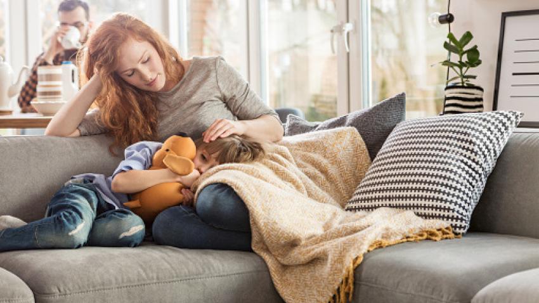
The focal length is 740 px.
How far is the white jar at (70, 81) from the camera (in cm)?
335.7
